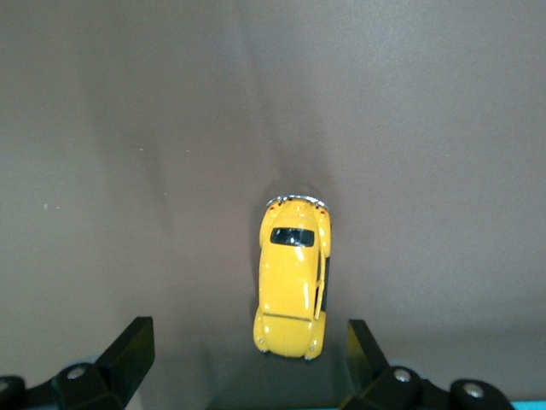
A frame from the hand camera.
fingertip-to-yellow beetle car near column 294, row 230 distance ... 62 mm
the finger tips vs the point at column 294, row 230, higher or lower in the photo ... lower
